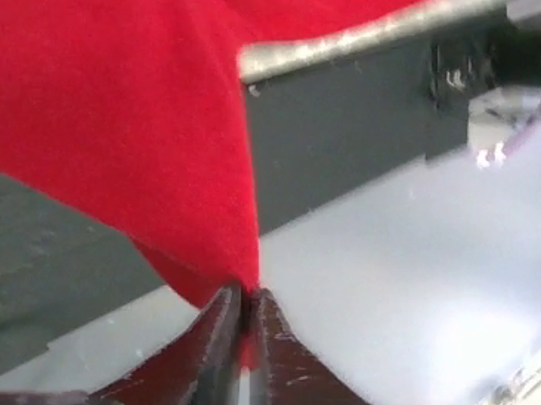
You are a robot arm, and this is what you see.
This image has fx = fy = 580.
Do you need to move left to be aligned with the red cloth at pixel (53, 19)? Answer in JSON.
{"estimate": true}

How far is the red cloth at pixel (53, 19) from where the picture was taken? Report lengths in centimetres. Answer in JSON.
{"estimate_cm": 29.9}

